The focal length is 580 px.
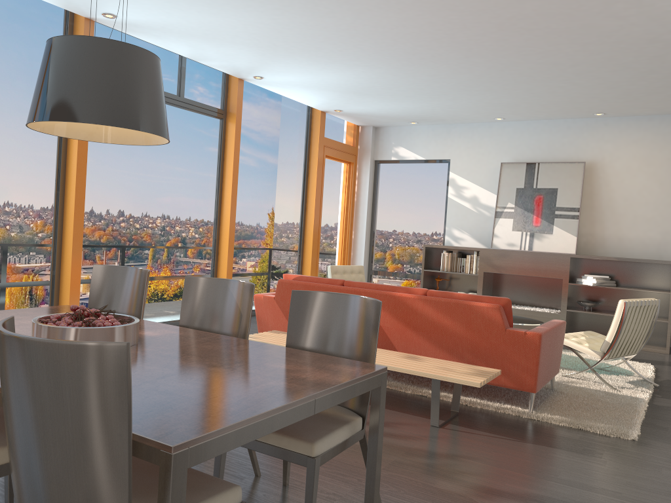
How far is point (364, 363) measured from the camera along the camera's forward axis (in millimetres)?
2421

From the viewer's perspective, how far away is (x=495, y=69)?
20.8 ft

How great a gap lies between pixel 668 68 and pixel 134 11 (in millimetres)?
5284

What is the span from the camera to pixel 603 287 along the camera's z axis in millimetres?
7669

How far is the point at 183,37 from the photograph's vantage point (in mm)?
5927

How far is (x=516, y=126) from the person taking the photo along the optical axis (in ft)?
29.4

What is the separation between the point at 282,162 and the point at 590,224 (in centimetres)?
457

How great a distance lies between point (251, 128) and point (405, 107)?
2.27m

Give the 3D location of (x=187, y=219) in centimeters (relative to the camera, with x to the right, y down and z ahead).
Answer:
(-181, -33, 710)

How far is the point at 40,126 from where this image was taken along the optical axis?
2.50m

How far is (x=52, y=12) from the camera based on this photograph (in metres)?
5.45

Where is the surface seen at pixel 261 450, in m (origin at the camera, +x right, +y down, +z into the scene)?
(-0.29, 0.79, 2.24)

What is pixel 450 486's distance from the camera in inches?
116

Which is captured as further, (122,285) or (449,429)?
(449,429)

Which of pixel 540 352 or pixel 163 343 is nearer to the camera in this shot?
pixel 163 343

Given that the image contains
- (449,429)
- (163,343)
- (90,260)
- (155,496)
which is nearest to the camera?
(155,496)

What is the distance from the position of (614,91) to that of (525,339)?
423cm

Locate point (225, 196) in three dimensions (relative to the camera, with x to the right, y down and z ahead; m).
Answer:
(-1.42, -0.65, 7.50)

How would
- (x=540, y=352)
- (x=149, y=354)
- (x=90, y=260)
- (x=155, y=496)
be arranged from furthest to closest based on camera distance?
(x=90, y=260) → (x=540, y=352) → (x=149, y=354) → (x=155, y=496)

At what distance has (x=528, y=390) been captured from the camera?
4.20m

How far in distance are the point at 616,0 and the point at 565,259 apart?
4.18 metres

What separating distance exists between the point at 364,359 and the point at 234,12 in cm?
380

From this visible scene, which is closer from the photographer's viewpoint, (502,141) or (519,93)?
(519,93)
